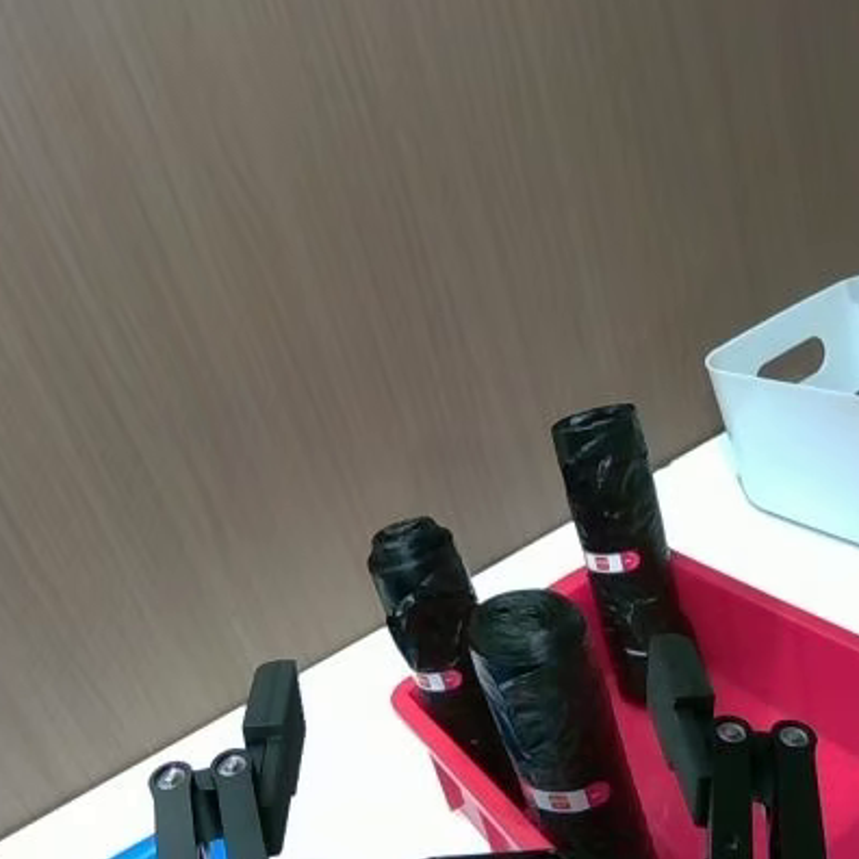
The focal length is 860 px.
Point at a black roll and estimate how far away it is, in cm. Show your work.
Pixel: (530, 640)
Endpoints: (508, 748), (612, 716)
Size in the image = √((612 − 508)² + (748 − 716)²) = 109 px
True size ≈ 4.0 cm
Distance = focal length × true size / size in the image = 860 × 4.0 / 109 = 31.6 cm
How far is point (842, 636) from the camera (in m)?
0.383
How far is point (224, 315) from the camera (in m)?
0.536
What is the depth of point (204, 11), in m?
0.498
